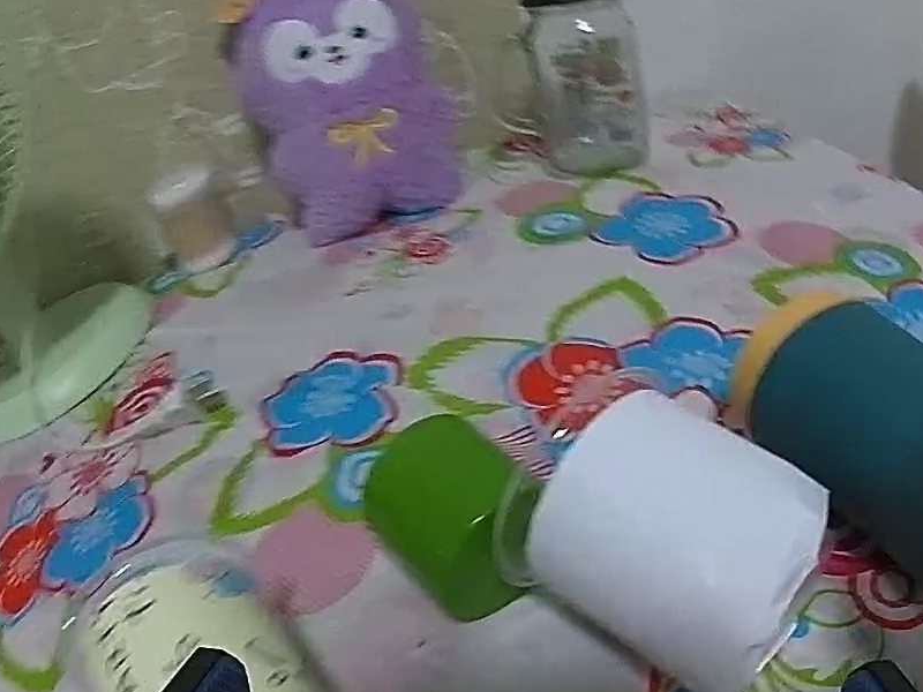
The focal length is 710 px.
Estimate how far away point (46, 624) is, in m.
0.26
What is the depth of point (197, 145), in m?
0.48
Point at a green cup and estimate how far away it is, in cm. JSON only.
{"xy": [445, 503], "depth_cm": 20.7}
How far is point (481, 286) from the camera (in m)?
0.39
